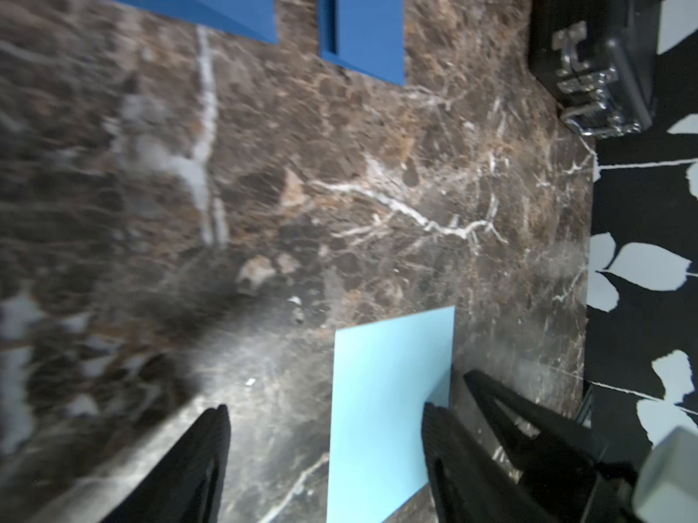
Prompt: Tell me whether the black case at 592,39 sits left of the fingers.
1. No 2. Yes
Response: 1.

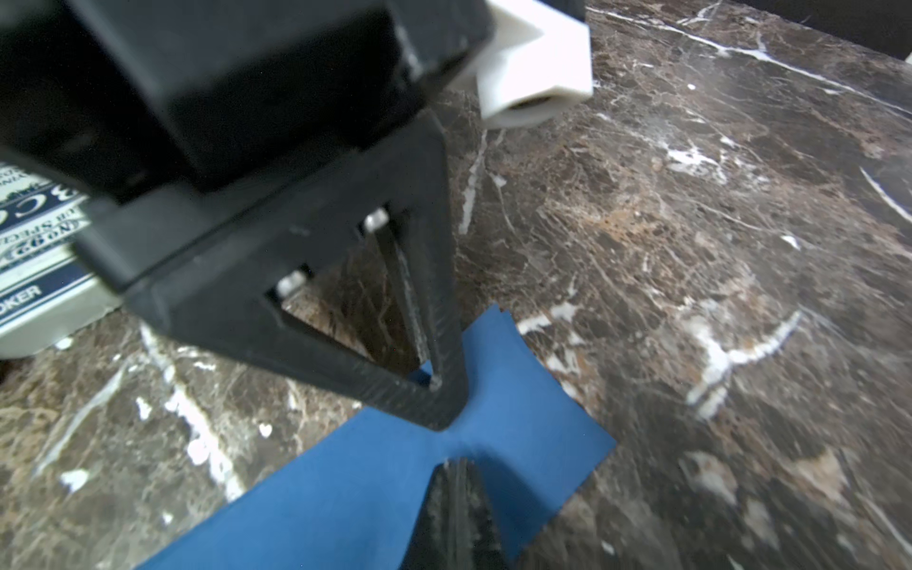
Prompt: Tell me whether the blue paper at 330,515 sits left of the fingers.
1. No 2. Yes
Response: 2.

